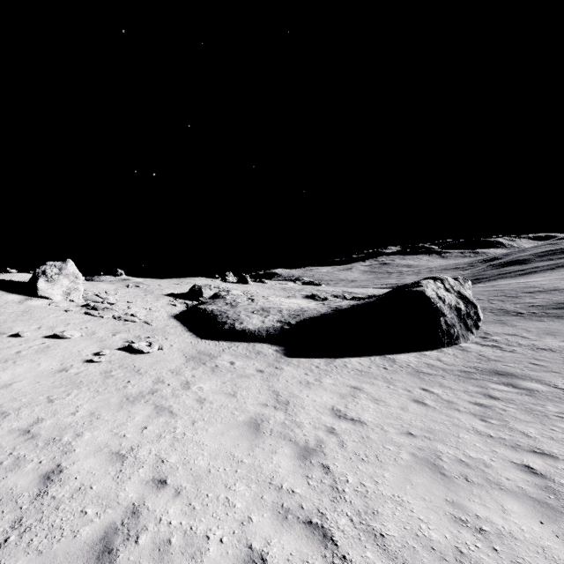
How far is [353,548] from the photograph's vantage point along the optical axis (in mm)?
3875

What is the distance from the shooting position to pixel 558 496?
16.5ft

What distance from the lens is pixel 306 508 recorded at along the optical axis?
15.0 feet

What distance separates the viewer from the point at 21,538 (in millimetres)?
3842

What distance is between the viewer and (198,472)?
537 centimetres

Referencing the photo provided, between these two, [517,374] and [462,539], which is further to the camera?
[517,374]

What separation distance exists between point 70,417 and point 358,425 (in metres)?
7.64

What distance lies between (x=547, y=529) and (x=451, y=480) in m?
1.37

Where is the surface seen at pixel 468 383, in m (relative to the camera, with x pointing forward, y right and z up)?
(12.11, 8.00, -4.37)

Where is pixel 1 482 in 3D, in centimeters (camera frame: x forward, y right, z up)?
(490, -488, -349)

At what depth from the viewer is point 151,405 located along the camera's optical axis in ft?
27.3

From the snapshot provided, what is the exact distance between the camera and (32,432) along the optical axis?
21.6ft

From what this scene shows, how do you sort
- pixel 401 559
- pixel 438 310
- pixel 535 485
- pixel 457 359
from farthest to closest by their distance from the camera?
1. pixel 438 310
2. pixel 457 359
3. pixel 535 485
4. pixel 401 559

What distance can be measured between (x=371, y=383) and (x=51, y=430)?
10556mm

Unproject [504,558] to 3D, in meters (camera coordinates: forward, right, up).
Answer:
(3.78, 2.99, -3.71)

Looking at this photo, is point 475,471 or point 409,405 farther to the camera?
point 409,405

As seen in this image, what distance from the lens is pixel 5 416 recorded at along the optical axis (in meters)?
7.19

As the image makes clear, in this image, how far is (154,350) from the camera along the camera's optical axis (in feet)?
47.4

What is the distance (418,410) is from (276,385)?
16.2 feet

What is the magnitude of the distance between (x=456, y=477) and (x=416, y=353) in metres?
14.1

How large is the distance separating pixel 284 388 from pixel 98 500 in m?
6.78

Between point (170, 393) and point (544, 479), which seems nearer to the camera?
point (544, 479)

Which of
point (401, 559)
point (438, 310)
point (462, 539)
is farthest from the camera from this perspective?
point (438, 310)
